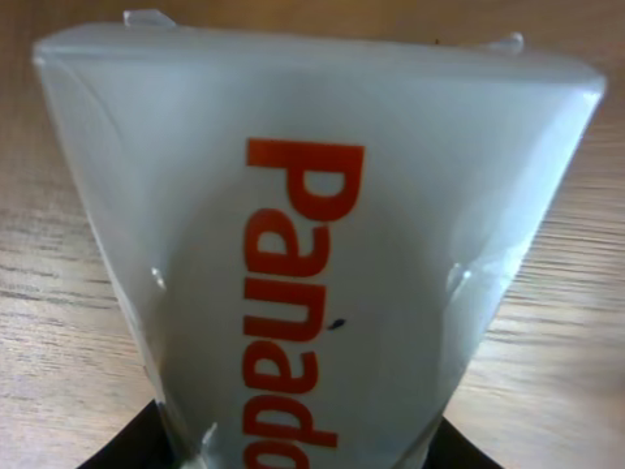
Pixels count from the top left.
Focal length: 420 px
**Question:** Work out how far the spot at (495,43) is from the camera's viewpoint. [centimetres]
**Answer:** I'd estimate 11.4 cm.

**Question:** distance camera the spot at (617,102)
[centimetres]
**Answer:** Close to 12.2 cm.

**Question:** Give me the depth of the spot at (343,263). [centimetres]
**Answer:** Close to 5.3 cm.

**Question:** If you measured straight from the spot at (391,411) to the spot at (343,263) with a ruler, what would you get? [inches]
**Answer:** About 1.0 in, straight-line.

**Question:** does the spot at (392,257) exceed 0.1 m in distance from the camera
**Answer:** No.

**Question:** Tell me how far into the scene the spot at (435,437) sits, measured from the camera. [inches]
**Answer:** Somewhere near 2.5 in.

